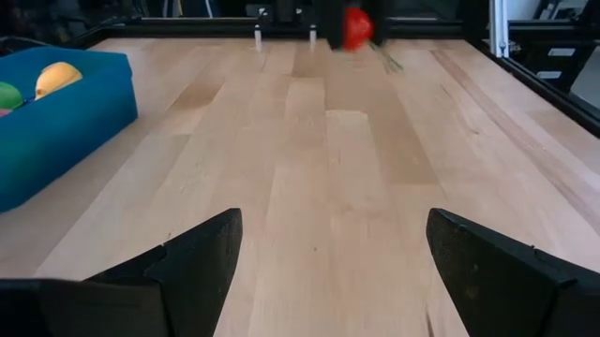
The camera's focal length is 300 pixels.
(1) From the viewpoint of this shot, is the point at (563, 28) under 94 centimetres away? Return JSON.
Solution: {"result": true}
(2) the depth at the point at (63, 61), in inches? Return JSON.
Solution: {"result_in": 13.2}
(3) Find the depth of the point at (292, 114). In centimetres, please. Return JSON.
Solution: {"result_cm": 35.0}
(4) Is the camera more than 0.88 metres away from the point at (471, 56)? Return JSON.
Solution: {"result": false}
